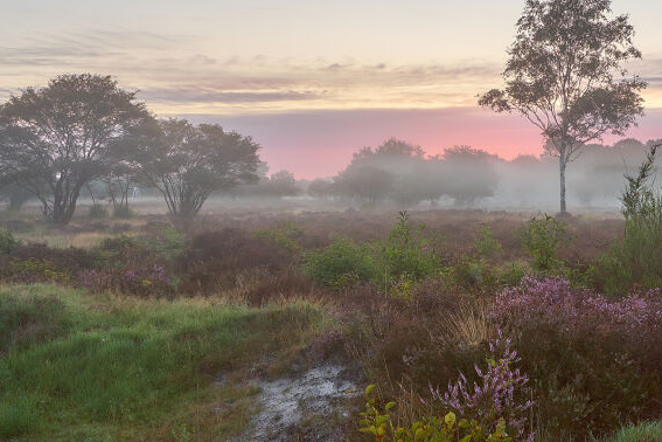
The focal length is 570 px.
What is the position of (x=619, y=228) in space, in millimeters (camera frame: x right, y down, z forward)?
(13101, 339, 24379)

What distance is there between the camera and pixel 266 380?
29.3ft

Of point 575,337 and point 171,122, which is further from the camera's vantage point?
point 171,122

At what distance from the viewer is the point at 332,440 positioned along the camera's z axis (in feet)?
21.3

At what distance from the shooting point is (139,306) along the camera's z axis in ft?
42.2

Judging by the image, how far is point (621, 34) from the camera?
3232 centimetres

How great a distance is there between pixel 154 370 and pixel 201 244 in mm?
11306

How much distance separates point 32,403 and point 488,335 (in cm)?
665

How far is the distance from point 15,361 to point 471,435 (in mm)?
8859

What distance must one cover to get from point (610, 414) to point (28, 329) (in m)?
10.1

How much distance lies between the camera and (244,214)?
58.6 meters

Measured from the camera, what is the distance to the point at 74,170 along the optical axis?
4152cm

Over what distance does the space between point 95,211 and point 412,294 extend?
43.9 metres

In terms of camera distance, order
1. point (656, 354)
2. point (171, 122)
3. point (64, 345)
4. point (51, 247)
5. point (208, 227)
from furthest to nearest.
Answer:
point (171, 122) > point (208, 227) > point (51, 247) > point (64, 345) > point (656, 354)

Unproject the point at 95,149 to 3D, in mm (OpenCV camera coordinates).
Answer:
(-16320, -4919, 42926)

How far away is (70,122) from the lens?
42.1 meters

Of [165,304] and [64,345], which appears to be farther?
[165,304]

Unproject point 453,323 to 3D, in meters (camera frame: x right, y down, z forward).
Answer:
(1.61, 1.34, 7.19)

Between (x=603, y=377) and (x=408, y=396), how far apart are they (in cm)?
183

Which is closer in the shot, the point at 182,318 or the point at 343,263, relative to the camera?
the point at 182,318

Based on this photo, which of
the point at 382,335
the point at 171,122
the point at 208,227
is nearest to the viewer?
the point at 382,335

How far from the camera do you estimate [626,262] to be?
9.07 metres

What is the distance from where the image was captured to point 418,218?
4310cm
